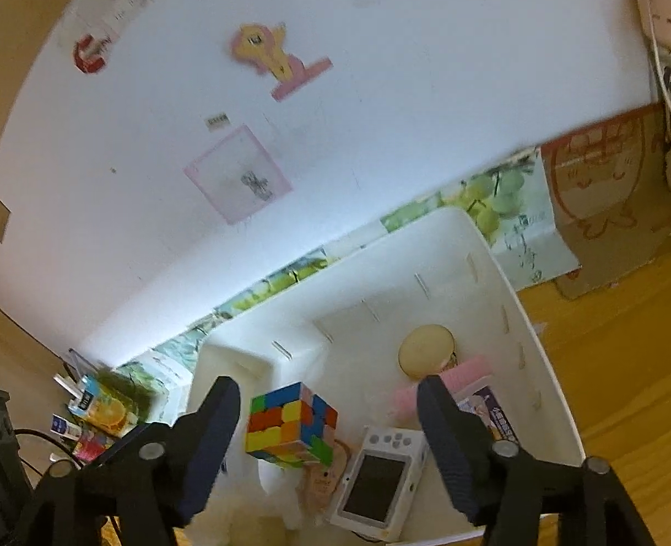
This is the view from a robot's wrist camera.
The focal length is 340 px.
<question>Which one is farther, camera-wise: the point at 396,533 or the round wooden disc near 427,351?</question>
<answer>The round wooden disc near 427,351 sits farther back.</answer>
<question>Which one is farther, camera-wise: the point at 292,209 or the colourful puzzle cube near 292,425?</question>
<answer>The point at 292,209 sits farther back.</answer>
<question>Which one is farther, camera-wise: the point at 397,482 or the point at 412,166?</question>
<answer>The point at 412,166 sits farther back.</answer>
